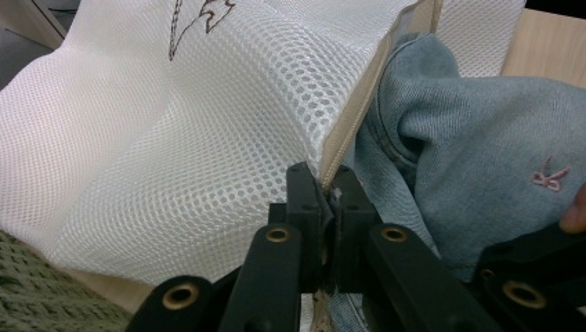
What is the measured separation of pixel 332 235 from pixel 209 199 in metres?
0.093

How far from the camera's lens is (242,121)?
169 mm

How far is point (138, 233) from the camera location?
18.0cm

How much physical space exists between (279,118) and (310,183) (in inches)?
2.16

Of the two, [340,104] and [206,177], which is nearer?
[340,104]

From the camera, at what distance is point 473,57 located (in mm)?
258

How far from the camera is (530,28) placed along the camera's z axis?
0.320 meters

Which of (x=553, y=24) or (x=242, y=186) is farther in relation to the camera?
(x=553, y=24)

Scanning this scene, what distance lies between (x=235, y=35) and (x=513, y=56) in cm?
28.7

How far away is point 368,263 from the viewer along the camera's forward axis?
0.229ft

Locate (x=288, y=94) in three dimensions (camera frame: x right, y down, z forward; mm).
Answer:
(-2, -32, 134)

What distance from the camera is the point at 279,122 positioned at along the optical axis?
140 mm

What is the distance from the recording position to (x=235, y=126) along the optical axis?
17.2 cm

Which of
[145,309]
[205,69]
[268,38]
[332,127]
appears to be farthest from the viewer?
[205,69]

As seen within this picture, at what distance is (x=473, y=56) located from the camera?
0.258 metres

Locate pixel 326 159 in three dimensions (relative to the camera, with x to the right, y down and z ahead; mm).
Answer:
(12, -2, 108)

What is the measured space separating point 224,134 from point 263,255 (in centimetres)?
12.2

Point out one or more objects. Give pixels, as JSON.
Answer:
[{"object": "denim garment", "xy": [477, 159]}, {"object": "white mesh bag", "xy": [172, 139]}]
